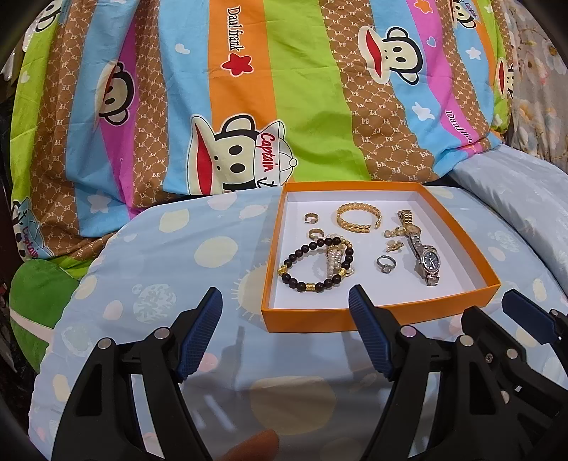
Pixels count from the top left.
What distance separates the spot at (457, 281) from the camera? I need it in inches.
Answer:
6.4 in.
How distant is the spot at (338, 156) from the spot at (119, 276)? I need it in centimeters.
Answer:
40.5 cm.
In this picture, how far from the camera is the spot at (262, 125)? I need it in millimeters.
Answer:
390 mm.
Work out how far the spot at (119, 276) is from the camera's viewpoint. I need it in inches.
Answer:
8.3 in.
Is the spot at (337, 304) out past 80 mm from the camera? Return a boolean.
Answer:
True
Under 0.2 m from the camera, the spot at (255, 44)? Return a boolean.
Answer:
False
